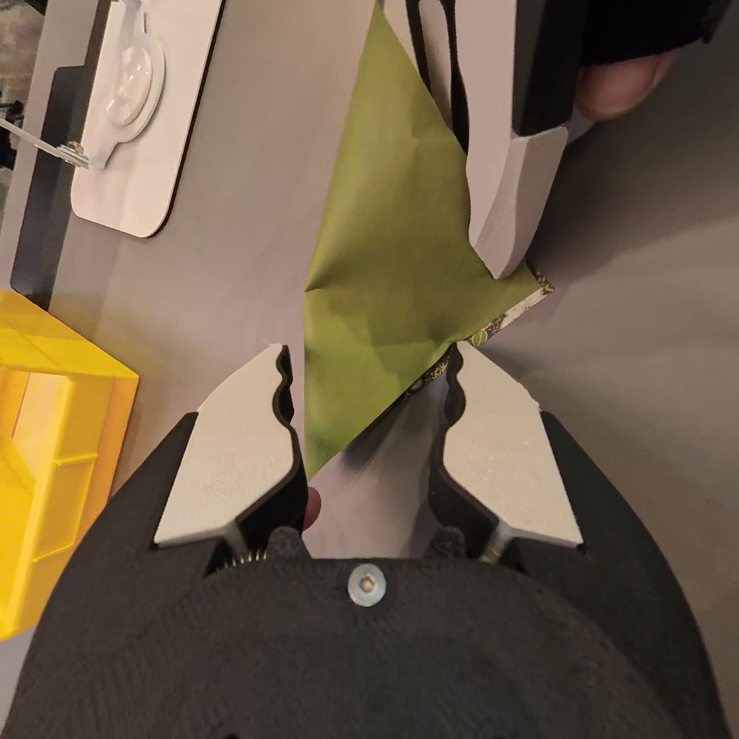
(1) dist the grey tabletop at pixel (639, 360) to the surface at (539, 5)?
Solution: 11.0cm.
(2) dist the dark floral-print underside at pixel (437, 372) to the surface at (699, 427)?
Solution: 9.3cm.
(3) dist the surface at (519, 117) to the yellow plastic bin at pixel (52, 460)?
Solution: 30.4cm.
